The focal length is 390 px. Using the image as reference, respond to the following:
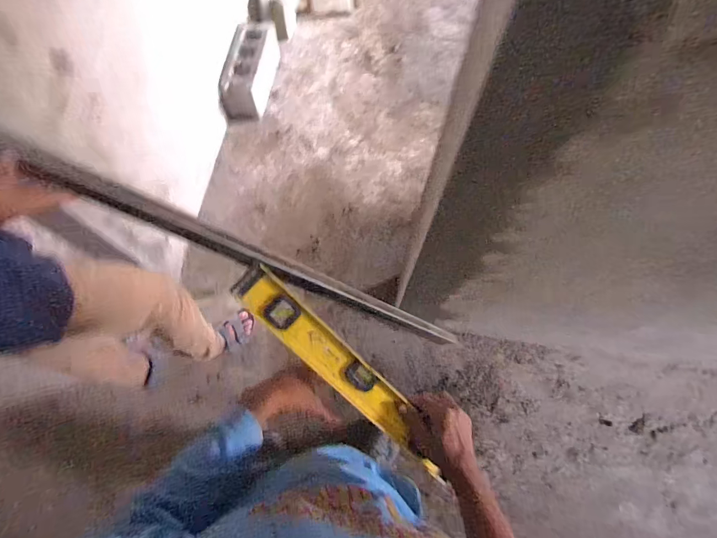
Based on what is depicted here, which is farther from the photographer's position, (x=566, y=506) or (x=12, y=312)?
(x=566, y=506)

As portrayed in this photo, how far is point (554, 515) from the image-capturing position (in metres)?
1.321

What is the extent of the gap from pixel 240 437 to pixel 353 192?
1373mm

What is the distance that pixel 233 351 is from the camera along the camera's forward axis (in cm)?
144.8

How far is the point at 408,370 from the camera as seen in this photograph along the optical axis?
1.493 m

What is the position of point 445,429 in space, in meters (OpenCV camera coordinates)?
(0.127, 0.236, 0.564)

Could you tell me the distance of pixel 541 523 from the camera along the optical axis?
1309mm

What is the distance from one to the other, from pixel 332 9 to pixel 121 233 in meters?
1.609

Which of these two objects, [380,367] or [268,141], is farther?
[268,141]

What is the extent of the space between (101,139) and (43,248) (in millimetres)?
451

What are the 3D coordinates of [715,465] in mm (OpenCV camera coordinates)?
(1245, 691, 1376)

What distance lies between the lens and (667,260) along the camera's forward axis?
1385mm

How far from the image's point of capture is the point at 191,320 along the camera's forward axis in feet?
3.786

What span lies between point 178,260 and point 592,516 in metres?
1.790

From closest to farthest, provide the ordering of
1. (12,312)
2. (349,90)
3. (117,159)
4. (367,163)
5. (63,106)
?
(12,312)
(63,106)
(117,159)
(367,163)
(349,90)

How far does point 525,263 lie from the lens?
137.0 centimetres

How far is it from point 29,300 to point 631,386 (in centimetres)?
180.9

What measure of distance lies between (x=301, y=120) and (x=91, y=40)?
3.164 ft

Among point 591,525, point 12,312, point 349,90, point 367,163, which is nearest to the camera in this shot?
point 12,312

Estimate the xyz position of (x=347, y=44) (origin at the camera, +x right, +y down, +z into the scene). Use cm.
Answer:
(-6.2, -110.3, 198.9)

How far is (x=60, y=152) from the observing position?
908 millimetres

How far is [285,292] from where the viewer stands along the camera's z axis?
53.8 cm

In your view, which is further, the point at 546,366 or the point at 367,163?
the point at 367,163
